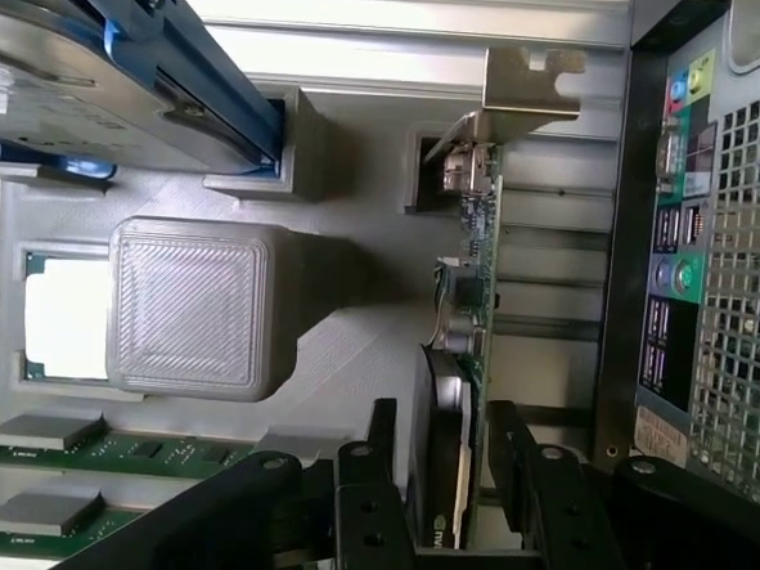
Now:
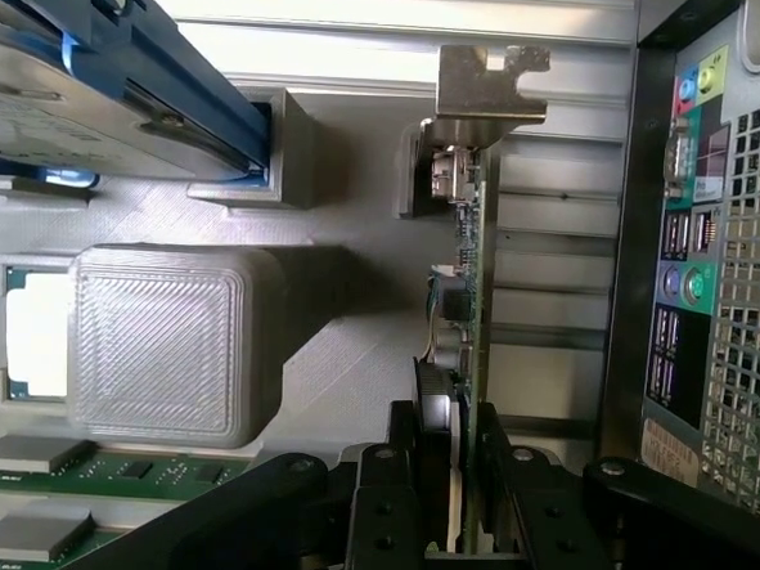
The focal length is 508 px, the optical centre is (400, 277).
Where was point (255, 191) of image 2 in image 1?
[267, 182]
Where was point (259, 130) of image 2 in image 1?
[272, 125]
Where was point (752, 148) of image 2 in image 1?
[737, 144]
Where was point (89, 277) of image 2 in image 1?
[129, 243]
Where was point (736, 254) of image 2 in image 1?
[722, 245]
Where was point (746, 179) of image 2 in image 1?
[731, 173]
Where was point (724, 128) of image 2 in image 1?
[711, 126]
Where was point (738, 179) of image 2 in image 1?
[724, 174]
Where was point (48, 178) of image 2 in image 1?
[68, 168]
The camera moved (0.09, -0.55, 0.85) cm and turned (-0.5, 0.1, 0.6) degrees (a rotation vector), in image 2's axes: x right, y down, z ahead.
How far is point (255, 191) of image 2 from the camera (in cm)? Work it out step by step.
In image 1: (267, 182)
Lens distortion: small
Without the rotation = (267, 182) rotated by (0.5, -0.1, -0.6) degrees = (265, 179)
Shift in y = 179 - 191 = -12 px
Pixels from centre = 179 - 277 = -98 px
Depth = (focal length × move down - pixels from centre × move ahead) / shift = (508 × (-0.55) - (-98) × 0.85) / (-12) = (-279.4 - (-83.3)) / (-12) = -196.1 / (-12) = 16.3 cm
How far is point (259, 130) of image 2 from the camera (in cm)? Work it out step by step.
In image 1: (272, 125)
Lens distortion: small
Without the rotation = (272, 125) rotated by (0.5, -0.1, -0.6) degrees = (269, 121)
Shift in x = 269 - 259 = 10 px
Pixels from centre = 269 - 400 = -131 px
Depth = (focal length × move right - pixels from centre × move ahead) / shift = (508 × 0.09 - (-131) × 0.85) / 10 = (45.72 - (-111.35)) / 10 = 157.07 / 10 = 15.7 cm
